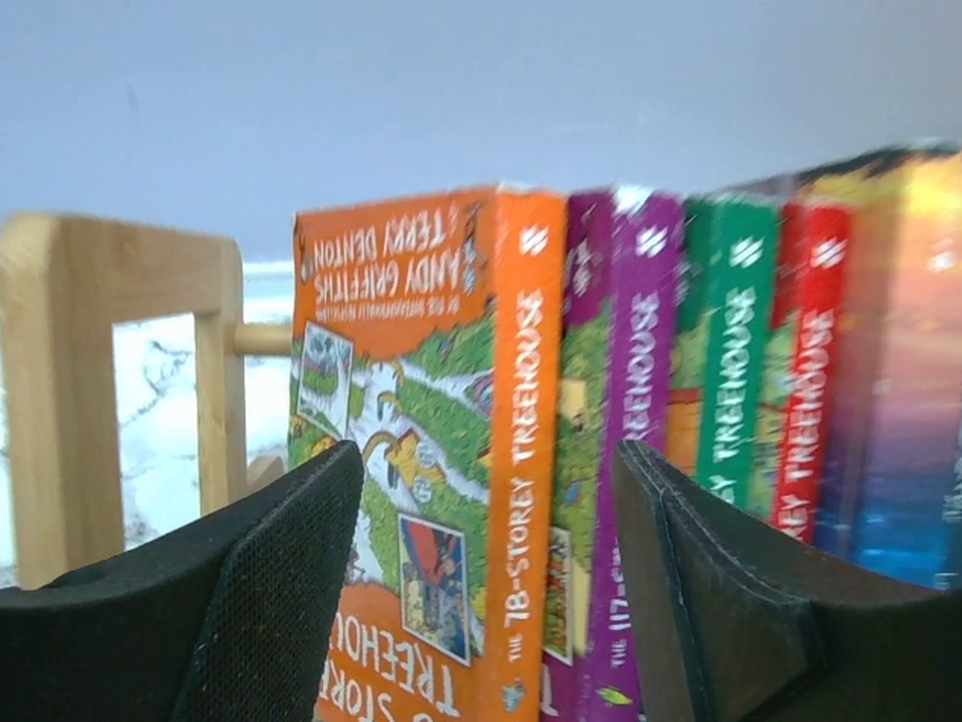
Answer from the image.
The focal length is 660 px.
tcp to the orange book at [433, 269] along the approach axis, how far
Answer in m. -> That'd be 0.061 meters.
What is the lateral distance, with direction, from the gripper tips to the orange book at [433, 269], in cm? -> For the orange book at [433, 269]: 1.6 centimeters left.
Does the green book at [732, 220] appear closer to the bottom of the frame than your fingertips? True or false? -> False.
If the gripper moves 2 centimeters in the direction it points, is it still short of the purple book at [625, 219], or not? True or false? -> true
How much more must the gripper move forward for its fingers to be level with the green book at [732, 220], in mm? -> 55 millimeters more.
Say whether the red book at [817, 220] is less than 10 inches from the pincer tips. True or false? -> true
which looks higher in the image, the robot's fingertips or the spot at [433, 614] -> The robot's fingertips are higher in the image.
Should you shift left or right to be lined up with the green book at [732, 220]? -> Right, no doubt.
